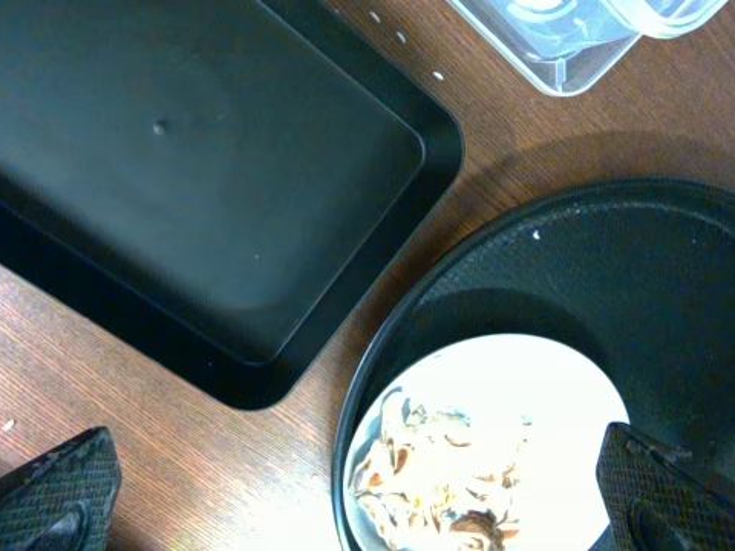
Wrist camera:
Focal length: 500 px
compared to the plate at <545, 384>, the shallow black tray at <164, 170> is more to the left in this shot.
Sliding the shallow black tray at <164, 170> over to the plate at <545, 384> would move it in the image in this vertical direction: down.
